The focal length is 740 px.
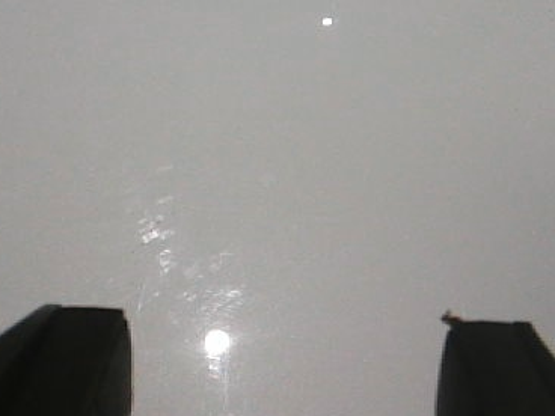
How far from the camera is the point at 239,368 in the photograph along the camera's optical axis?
38.5 cm

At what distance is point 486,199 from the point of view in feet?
1.47

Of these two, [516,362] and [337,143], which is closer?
[516,362]

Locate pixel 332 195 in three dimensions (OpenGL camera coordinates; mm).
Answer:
(34, 8, -457)

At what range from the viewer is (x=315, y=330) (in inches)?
15.59

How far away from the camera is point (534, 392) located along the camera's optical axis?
9.3 cm

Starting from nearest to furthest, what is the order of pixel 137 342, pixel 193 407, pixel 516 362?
pixel 516 362 < pixel 193 407 < pixel 137 342

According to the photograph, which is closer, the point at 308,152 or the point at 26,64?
the point at 308,152

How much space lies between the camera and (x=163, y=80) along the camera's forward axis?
53.6 centimetres

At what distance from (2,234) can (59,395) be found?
38.6 cm

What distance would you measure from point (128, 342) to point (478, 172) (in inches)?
14.97

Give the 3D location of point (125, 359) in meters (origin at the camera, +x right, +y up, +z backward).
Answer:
(-0.023, -0.023, -0.112)

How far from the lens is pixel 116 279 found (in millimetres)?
425

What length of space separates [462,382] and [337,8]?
0.51 metres

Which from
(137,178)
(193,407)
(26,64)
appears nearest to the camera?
(193,407)

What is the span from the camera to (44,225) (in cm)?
45.5

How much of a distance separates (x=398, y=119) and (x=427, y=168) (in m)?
0.05

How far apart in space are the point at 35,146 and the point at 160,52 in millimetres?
121

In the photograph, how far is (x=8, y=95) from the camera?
1.757 ft

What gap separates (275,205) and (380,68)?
0.480ft

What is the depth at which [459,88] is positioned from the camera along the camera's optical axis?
51.2cm

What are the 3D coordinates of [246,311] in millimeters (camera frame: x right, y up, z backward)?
(-17, -57, -407)

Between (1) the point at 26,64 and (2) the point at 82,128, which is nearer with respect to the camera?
(2) the point at 82,128
